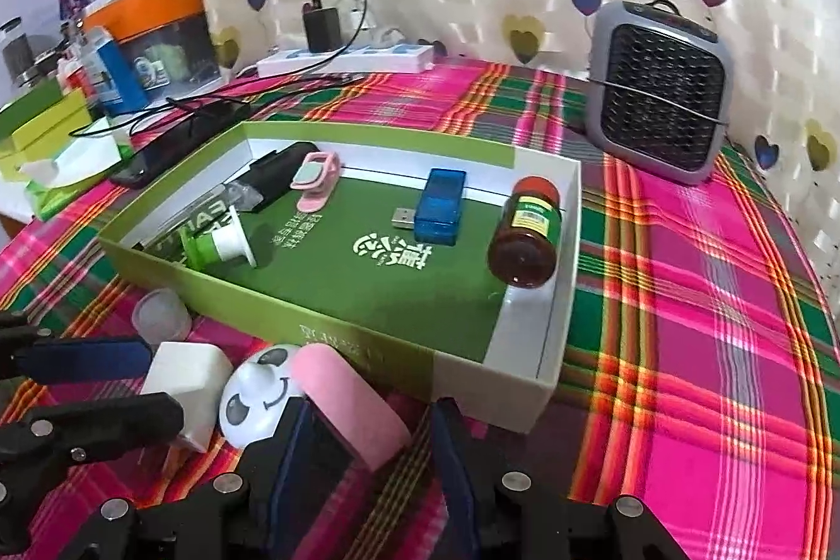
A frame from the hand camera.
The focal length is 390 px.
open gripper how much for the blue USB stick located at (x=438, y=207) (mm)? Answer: Somewhere near 23 mm.
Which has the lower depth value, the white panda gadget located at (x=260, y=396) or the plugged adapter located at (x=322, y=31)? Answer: The white panda gadget is nearer.
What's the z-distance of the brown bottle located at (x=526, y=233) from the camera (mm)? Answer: I'd say 148 mm.
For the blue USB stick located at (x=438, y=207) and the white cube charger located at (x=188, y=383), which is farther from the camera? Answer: Probably the blue USB stick.
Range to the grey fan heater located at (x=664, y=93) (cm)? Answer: It's roughly 18.0 cm from the lens.
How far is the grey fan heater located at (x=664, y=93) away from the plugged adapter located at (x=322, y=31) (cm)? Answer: Straight line: 43.4 cm.
